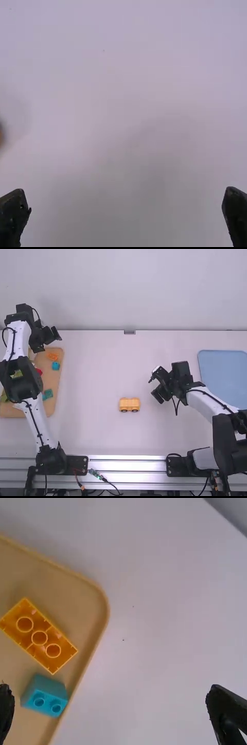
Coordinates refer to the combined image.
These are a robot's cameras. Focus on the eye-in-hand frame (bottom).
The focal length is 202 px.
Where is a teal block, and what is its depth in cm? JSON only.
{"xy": [45, 694], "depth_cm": 17.5}
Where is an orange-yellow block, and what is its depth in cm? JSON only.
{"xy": [38, 636], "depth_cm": 17.1}
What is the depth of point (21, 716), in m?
0.20
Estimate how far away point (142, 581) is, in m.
0.21
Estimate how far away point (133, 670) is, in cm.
23.0
